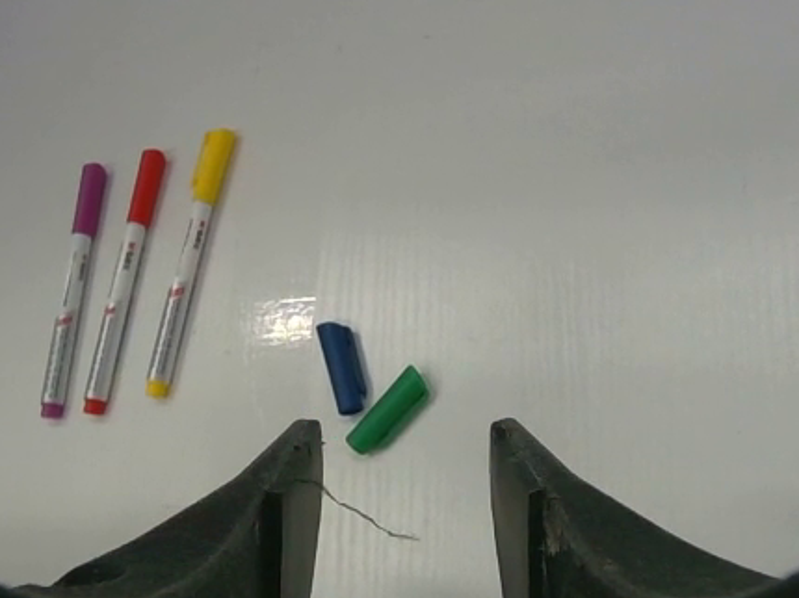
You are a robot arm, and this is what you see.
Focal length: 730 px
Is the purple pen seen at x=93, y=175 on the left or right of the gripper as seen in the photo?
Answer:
Left
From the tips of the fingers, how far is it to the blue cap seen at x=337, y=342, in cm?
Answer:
17.1 cm
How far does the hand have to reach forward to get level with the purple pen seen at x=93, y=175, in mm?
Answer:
247 mm
